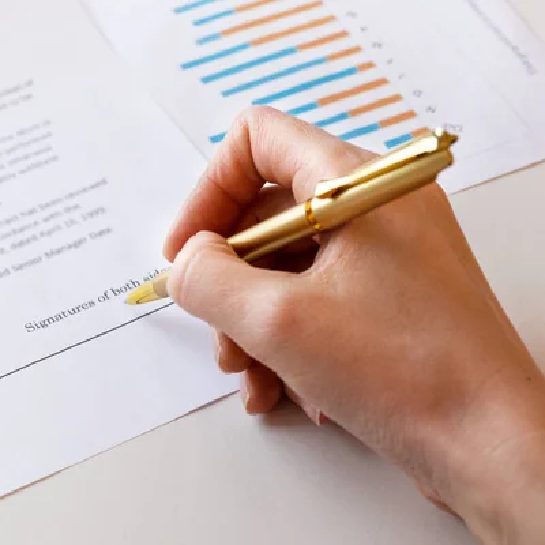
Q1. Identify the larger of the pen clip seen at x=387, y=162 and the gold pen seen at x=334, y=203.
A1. The gold pen.

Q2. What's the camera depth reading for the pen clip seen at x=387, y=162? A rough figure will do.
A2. 41 centimeters.

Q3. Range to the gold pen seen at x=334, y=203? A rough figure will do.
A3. 43 centimeters.

